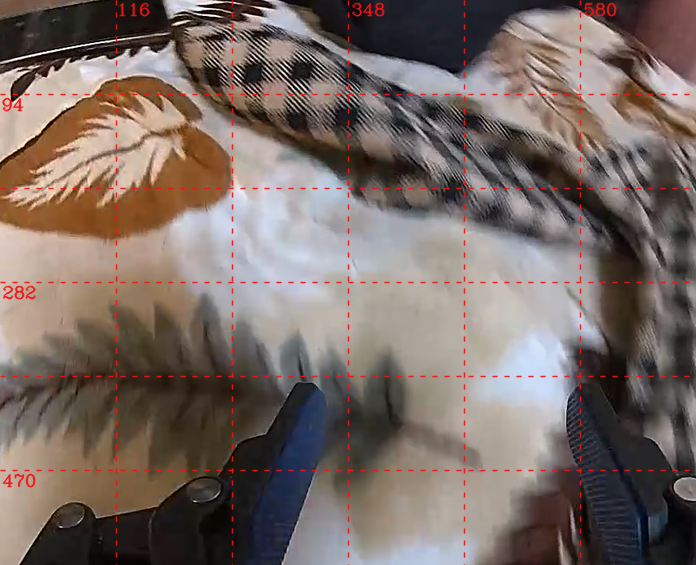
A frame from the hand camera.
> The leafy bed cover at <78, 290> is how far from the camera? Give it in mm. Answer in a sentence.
From where the picture was taken, the leafy bed cover at <78, 290> is about 192 millimeters away.
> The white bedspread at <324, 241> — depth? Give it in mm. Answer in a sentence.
Relative to the camera, the white bedspread at <324, 241> sits at a depth of 231 millimeters.
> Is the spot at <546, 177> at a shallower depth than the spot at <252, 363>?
no
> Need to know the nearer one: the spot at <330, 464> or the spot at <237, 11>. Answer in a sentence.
Out of the spot at <330, 464> and the spot at <237, 11>, closest to the camera is the spot at <330, 464>.
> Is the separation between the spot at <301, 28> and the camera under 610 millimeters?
yes
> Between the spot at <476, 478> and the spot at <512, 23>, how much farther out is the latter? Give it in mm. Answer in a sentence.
The offset in depth of the spot at <512, 23> relative to the spot at <476, 478> is 230 millimeters.
